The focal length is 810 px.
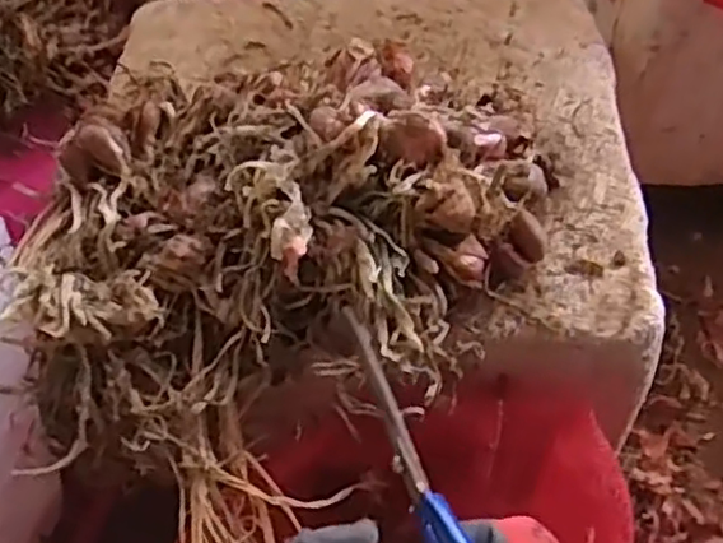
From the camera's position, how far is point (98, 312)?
53.3 cm

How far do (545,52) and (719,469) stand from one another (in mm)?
464

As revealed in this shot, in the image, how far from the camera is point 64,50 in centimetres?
108.6

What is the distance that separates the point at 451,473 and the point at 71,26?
83.1cm

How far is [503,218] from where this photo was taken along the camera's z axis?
538mm

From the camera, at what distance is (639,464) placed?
80.3 cm

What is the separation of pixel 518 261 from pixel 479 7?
0.313 m

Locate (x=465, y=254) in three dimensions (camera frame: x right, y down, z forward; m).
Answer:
(0.070, -0.012, 0.546)

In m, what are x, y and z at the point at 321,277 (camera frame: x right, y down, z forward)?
(-0.026, 0.004, 0.527)

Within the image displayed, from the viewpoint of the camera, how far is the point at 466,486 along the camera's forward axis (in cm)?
61.7

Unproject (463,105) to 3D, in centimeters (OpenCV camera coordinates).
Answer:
(8.2, -13.3, 64.2)

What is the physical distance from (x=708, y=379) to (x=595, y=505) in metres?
0.356

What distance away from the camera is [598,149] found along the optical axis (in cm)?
66.1

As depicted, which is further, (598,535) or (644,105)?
(644,105)

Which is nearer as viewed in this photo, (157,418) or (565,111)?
(157,418)

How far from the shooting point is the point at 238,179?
535 millimetres

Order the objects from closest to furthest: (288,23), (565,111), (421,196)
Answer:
(421,196) < (565,111) < (288,23)

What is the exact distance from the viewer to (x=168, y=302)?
1.862 ft

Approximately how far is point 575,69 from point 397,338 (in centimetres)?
34.1

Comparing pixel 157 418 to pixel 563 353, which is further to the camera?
pixel 563 353

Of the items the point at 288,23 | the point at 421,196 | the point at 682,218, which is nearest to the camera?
the point at 421,196

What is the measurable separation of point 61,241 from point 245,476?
0.678 ft

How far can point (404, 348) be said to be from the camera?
1.721ft
